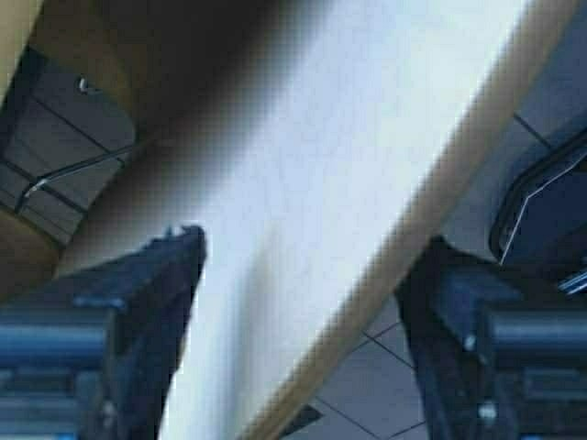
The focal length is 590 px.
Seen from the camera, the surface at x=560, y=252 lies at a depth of 108.8 centimetres.
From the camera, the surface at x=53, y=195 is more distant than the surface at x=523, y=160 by 16.3 centimetres.
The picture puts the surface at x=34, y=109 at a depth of 103.3 centimetres.
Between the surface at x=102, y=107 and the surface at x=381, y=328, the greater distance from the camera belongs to the surface at x=381, y=328.
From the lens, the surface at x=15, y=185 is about 115.3 centimetres away.
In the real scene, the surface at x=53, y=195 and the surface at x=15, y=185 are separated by 7.5 centimetres, point to point.
